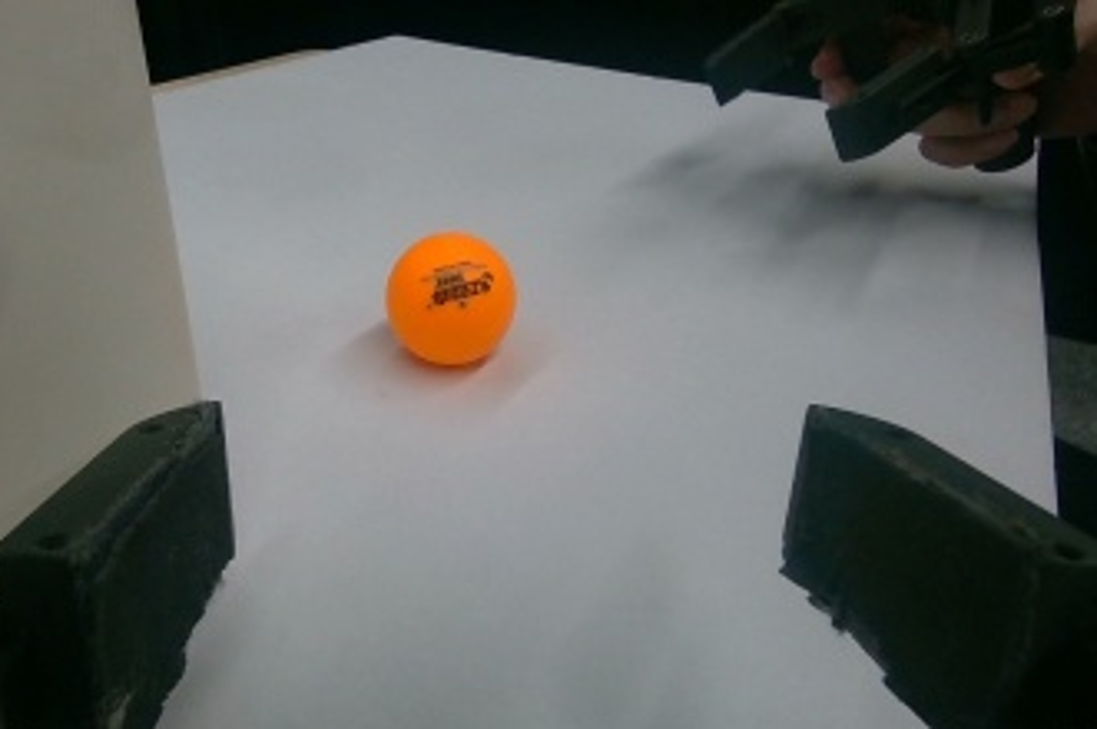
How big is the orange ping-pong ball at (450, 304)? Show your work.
Physical size ≈ 3.9 cm
Edges: (450, 233), (450, 362)
Size in pixels = 362 - 233 = 129 px
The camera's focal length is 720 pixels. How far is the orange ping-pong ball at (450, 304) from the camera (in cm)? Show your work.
Depth = focal length * physical size / size in pixels = 720 * 3.9 / 129 = 21.8 cm
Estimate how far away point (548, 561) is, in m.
0.169
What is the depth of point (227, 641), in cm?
14.9
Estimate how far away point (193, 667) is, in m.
0.143
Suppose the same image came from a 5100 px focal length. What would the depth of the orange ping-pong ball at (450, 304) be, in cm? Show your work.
Depth = focal length * physical size / size in pixels = 5100 * 3.9 / 129 = 154.2 cm
